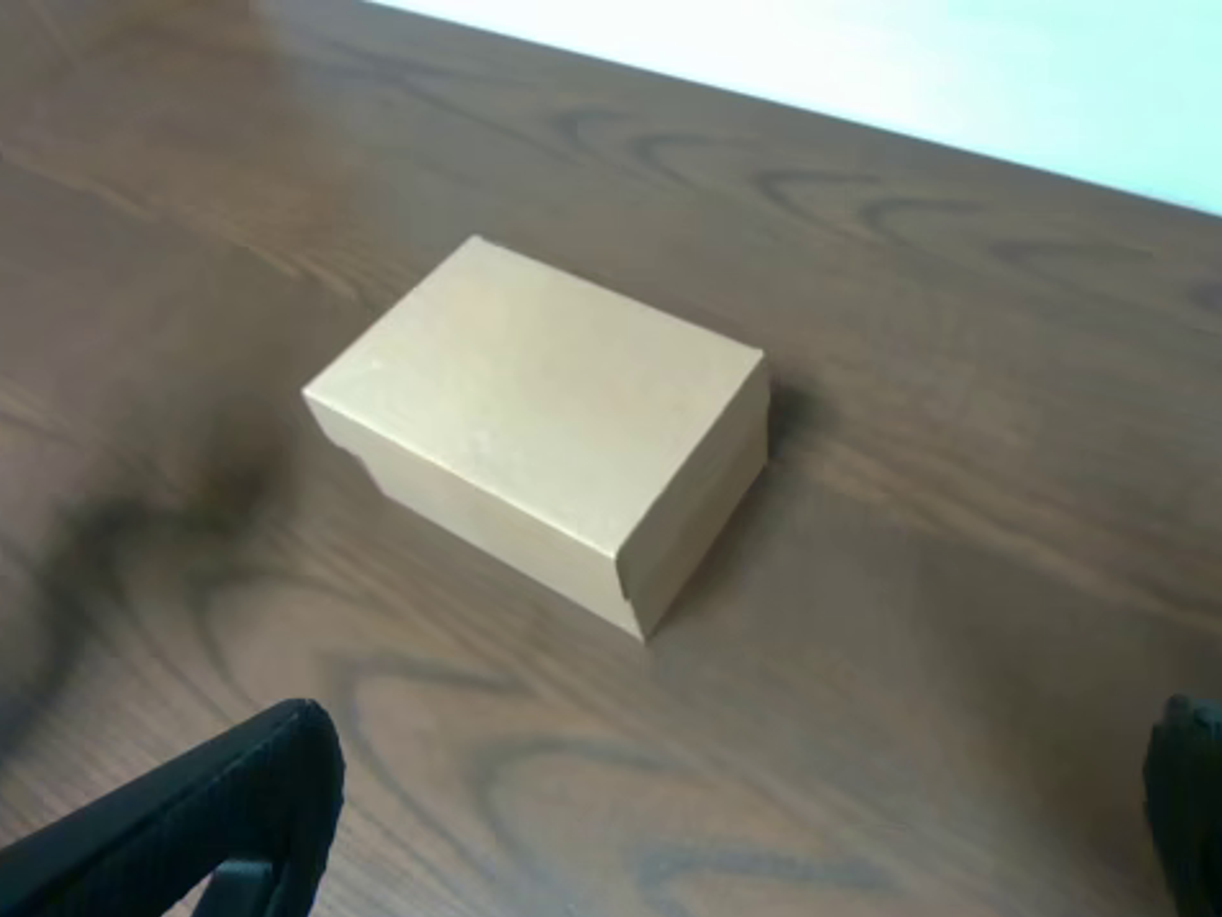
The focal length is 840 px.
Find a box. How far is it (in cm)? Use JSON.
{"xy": [545, 412], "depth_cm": 40.0}
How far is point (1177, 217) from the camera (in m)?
0.611
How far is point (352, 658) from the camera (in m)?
0.442
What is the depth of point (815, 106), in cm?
71.0
